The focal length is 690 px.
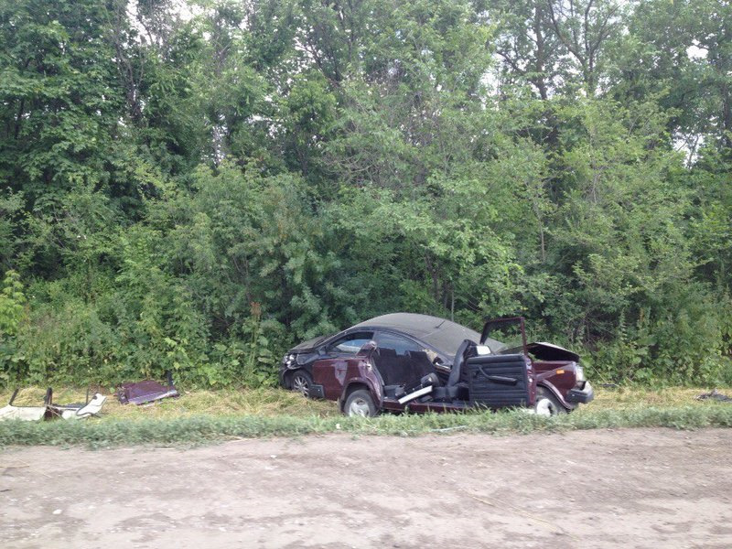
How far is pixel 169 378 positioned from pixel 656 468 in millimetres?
9612

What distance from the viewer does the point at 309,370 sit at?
40.8ft

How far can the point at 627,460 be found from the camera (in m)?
6.31

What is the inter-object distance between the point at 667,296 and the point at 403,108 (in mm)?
7103

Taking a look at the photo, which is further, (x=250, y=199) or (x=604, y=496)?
(x=250, y=199)

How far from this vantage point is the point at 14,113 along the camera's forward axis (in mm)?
17375

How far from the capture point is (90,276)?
640 inches

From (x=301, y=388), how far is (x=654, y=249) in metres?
8.03

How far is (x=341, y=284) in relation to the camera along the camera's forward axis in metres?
14.5

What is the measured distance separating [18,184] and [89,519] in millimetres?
14803

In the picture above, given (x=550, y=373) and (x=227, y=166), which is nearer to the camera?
(x=550, y=373)

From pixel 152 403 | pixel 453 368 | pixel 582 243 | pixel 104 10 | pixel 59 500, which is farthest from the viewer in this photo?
pixel 104 10

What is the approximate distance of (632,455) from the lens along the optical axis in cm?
650

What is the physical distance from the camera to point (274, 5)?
19.5 metres

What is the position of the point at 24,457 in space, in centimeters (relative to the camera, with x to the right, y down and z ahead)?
(-318, 171, 639)

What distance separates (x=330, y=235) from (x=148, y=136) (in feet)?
22.3

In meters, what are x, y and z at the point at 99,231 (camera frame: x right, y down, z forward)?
(-6.43, -1.05, 16.53)

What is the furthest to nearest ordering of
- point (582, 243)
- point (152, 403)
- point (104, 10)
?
point (104, 10)
point (582, 243)
point (152, 403)

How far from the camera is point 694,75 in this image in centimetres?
1928

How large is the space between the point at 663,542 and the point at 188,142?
54.8 feet

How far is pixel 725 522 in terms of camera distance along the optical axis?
4.92 m

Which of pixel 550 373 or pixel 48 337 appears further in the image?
pixel 48 337

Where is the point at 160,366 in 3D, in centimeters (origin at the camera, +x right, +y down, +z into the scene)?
(-415, 186, 1385)
